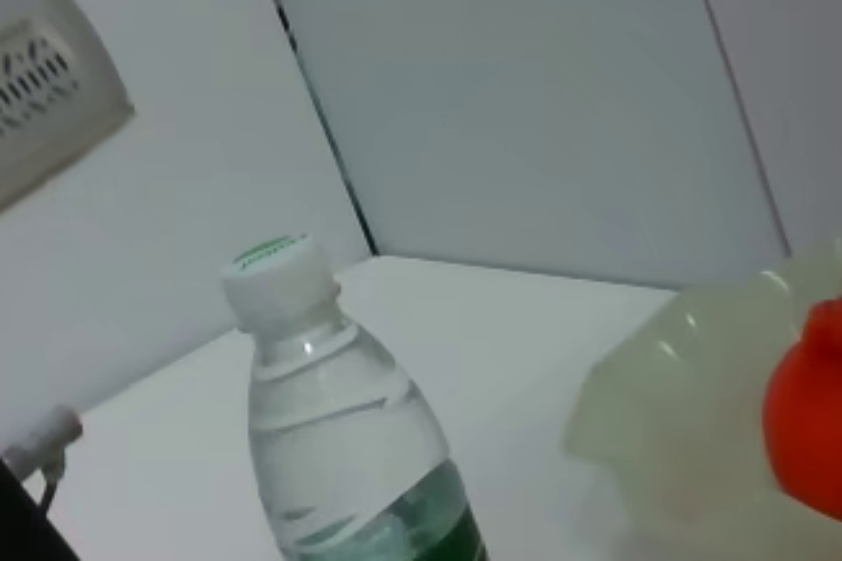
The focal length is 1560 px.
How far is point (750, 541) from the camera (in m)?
0.491
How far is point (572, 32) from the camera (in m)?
0.800
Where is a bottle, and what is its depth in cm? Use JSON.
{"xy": [373, 515], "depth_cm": 46.3}
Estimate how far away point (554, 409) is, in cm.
73.3
